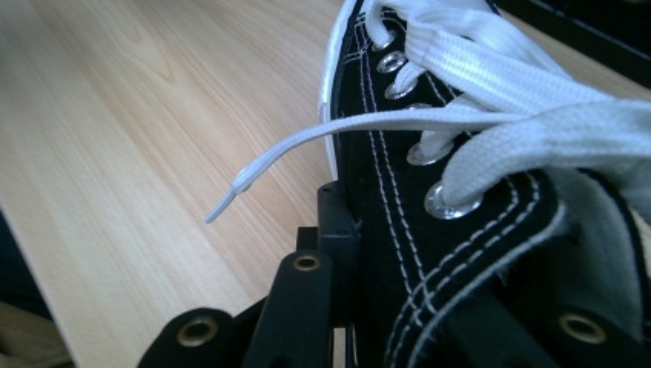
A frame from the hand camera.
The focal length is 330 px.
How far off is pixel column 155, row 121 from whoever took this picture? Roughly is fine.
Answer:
21 cm
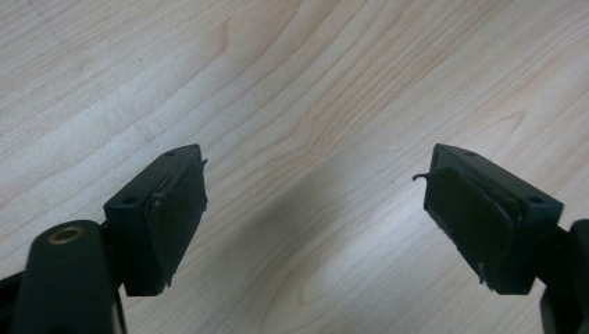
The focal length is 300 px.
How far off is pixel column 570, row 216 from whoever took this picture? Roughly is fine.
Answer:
16 cm
